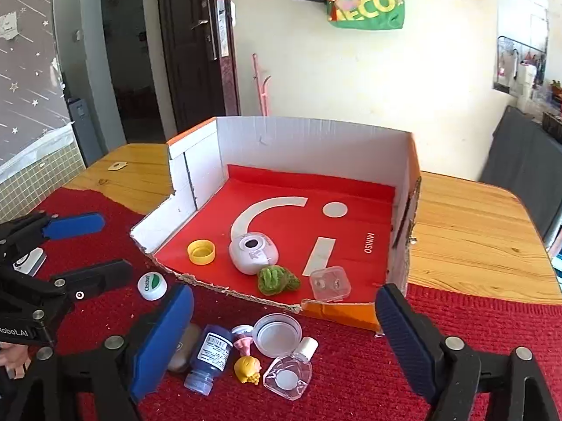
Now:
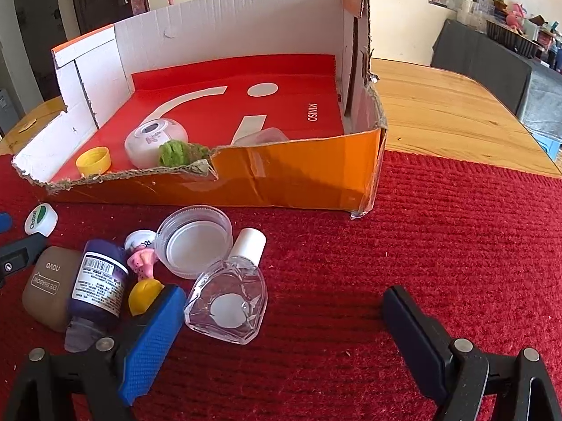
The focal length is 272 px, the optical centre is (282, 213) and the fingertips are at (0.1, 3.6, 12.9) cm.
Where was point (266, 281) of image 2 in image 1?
[314, 367]
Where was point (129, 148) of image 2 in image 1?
[233, 254]
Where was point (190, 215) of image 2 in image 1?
[275, 319]
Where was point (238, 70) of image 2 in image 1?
[317, 185]
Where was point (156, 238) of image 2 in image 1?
[252, 329]
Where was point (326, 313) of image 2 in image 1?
[345, 390]
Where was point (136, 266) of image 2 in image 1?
[239, 347]
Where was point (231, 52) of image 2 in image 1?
[313, 168]
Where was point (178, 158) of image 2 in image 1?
[275, 282]
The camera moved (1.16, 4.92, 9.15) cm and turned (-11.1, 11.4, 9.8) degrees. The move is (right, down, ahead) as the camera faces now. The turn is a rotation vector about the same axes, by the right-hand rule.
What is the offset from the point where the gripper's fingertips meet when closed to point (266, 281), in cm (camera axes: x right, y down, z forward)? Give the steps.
Match in image 1: (314, 367)
Lens distortion: too large to triangulate
Depth by eye ≈ 12.4 cm
Right of the camera = (x − centre x) × depth ÷ focal length = (266 − 282) × 12.4 ÷ 272 = -0.7 cm
Down from the camera = (y − centre y) × depth ÷ focal length = (281 − 213) × 12.4 ÷ 272 = 3.1 cm
From the fingertips = (right, down, depth) − fingertips = (-0.7, 3.1, 12.4) − (0.1, 3.6, 12.9) = (-0.8, -0.5, -0.5) cm
If I closed now, would that point be between the fingertips? yes
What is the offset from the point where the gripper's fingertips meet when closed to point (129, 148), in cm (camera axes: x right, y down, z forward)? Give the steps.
Match in image 1: (233, 254)
Lens distortion: too large to triangulate
Depth by eye ≈ 16.8 cm
Right of the camera ≈ -11.0 cm
Down from the camera ≈ -4.7 cm
From the fingertips = (right, down, depth) − fingertips = (-11.0, -4.7, 16.8) − (0.1, 3.6, 12.9) = (-11.1, -8.3, 3.9) cm
If I closed now, would that point be between the fingertips? no
